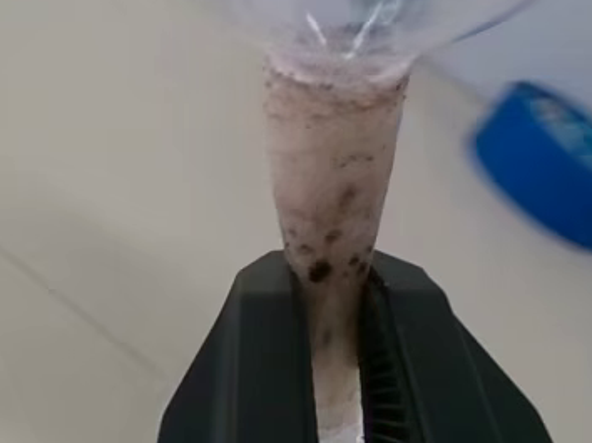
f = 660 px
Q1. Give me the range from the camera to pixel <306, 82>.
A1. About 0.070 meters

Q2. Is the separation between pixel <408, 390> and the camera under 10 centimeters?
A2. Yes

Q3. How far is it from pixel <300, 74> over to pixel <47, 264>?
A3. About 0.167 meters

